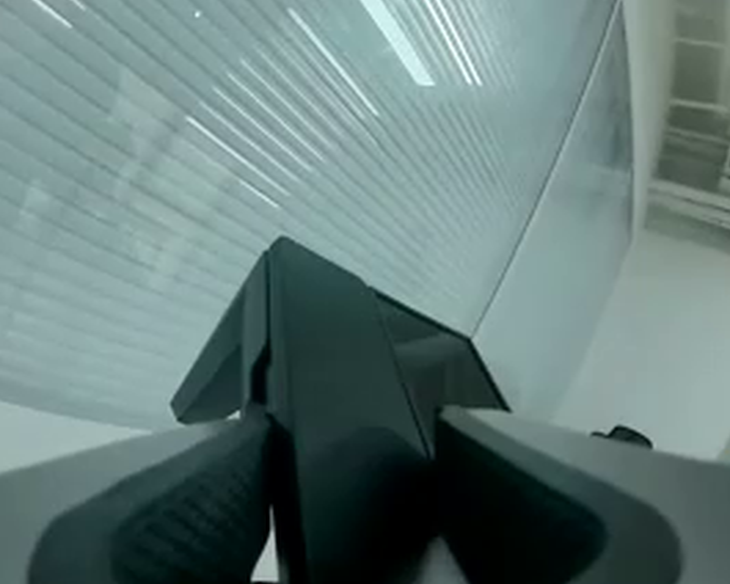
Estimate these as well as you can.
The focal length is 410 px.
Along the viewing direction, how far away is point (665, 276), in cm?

248.0 centimeters

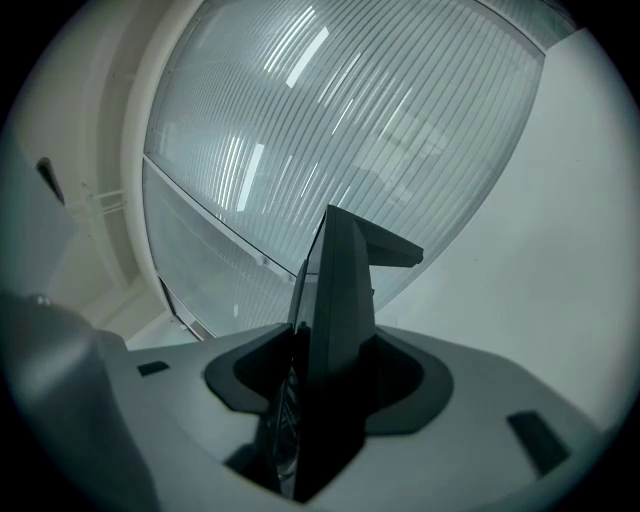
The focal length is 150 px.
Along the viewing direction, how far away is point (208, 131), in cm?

34.2 centimeters

